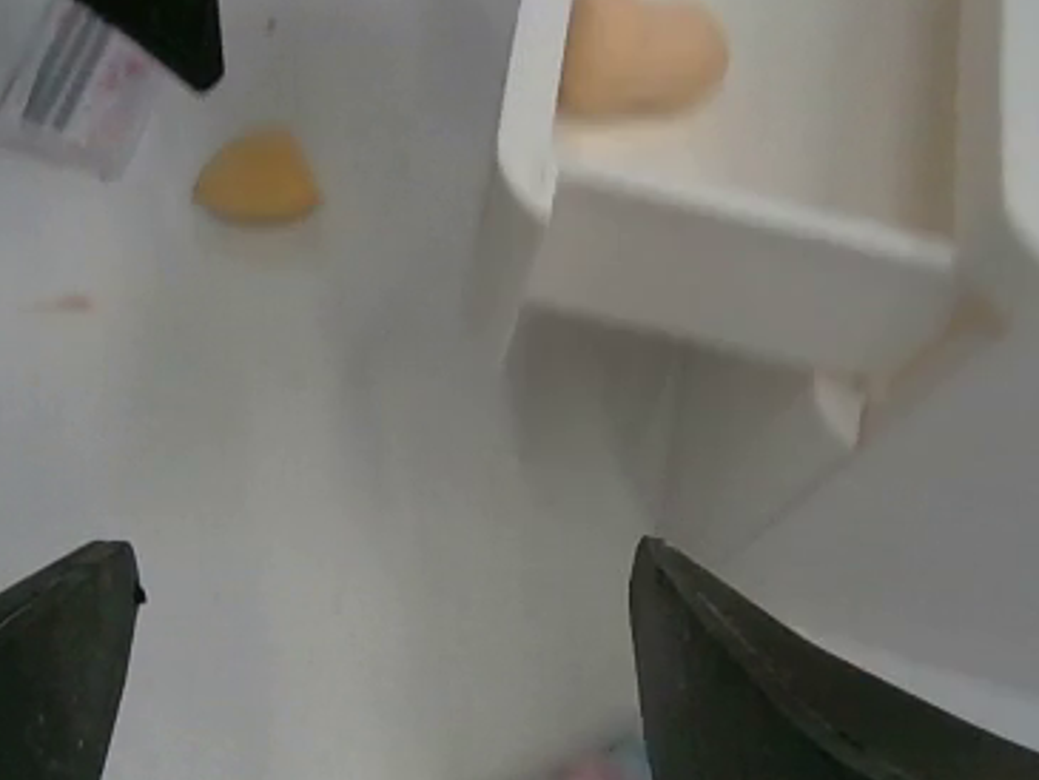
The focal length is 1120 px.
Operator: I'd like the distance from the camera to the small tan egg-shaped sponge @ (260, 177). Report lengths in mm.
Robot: 516
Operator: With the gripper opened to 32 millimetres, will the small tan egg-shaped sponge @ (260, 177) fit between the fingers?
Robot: nope
